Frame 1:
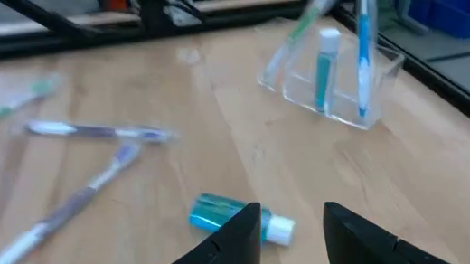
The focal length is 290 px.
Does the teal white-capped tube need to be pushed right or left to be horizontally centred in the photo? left
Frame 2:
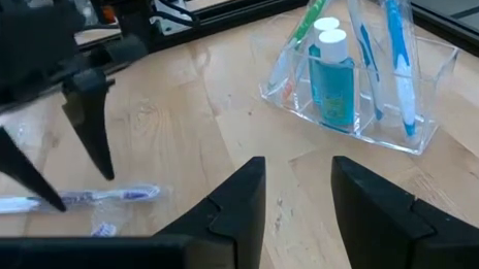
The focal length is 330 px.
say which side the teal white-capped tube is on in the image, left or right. right
